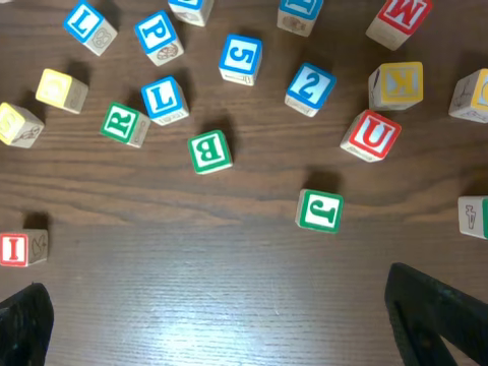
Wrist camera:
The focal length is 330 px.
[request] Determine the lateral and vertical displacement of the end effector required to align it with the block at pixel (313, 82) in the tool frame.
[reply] 8.3 cm to the right, 3.4 cm up
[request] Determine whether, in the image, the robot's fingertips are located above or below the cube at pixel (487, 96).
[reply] below
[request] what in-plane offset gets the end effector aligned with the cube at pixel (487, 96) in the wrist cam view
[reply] 20.6 cm to the right, 2.8 cm up
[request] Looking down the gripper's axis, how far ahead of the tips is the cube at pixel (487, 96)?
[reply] ~17.5 cm
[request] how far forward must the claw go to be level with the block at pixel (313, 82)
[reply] ~19.9 cm
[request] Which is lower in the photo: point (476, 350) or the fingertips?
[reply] point (476, 350)
